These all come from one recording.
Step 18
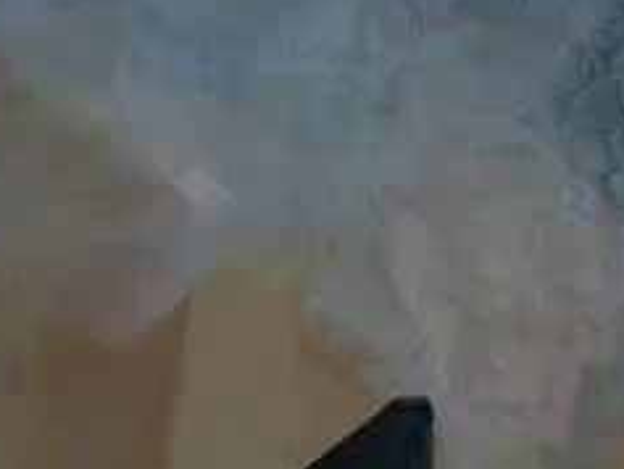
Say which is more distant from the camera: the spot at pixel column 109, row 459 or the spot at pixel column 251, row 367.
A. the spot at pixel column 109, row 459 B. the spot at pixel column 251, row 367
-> B
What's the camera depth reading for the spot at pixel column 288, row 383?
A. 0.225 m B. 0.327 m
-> B
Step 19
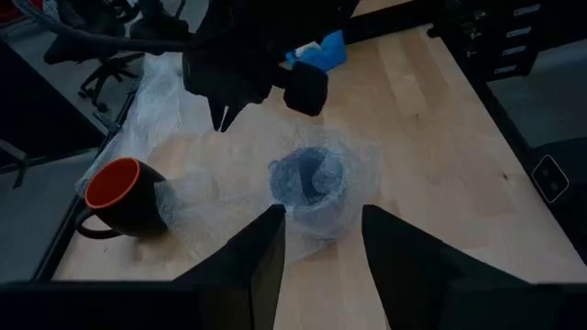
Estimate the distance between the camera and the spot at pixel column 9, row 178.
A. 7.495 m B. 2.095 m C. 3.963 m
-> B
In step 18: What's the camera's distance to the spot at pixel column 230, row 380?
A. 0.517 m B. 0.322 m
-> B
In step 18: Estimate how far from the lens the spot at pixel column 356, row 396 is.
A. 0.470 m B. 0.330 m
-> B
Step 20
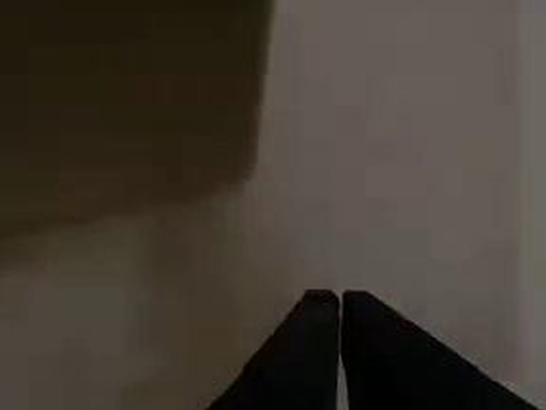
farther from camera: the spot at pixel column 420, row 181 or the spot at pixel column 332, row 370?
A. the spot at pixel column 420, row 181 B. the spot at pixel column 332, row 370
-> A
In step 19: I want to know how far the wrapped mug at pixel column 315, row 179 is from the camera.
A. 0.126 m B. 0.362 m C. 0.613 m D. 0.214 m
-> B
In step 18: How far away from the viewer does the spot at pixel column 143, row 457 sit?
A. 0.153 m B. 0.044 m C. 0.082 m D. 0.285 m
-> D
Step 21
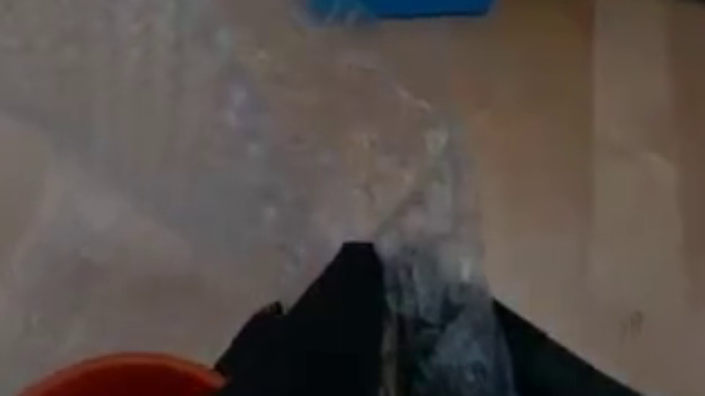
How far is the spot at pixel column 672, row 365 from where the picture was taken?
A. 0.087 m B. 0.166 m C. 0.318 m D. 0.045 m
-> C
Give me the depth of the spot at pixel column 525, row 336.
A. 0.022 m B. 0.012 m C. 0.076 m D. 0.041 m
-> C
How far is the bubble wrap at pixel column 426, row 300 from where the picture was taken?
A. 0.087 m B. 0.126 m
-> A
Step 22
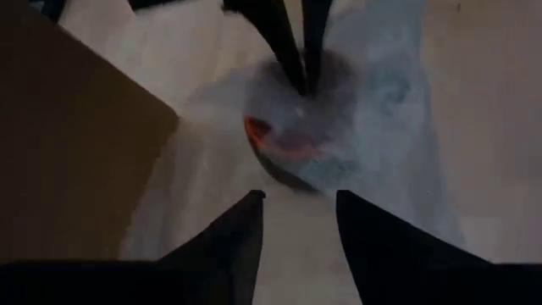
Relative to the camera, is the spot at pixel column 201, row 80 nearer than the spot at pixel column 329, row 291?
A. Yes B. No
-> B
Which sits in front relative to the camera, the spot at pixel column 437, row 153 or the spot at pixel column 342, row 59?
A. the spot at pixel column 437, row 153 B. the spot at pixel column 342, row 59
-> A
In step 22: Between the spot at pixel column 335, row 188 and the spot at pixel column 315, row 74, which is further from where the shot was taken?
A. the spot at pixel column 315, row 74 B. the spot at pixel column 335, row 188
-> B
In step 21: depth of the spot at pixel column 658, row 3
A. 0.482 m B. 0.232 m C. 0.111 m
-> A
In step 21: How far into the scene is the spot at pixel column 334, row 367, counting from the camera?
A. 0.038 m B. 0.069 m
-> B
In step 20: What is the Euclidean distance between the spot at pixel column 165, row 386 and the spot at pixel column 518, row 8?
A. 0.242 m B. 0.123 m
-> B
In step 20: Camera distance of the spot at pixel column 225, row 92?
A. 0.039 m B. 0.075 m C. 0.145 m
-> C
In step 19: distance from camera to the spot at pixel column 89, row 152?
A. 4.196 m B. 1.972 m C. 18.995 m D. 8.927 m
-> B
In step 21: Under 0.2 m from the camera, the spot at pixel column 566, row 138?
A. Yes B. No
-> B
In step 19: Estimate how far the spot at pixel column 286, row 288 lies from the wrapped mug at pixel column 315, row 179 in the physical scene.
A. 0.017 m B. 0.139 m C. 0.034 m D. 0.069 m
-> B
